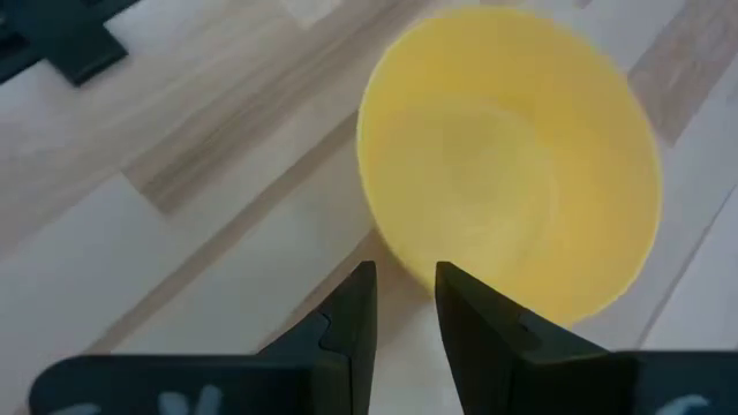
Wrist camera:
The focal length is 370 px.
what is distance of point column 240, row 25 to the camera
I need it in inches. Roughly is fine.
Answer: Looks like 7 in.
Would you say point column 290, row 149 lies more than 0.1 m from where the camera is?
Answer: Yes
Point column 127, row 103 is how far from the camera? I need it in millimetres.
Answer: Its depth is about 150 mm.
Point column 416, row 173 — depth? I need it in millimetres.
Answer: Close to 165 mm.
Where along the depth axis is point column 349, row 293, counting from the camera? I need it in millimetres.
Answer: The camera is 84 mm from point column 349, row 293.
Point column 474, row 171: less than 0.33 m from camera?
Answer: Yes
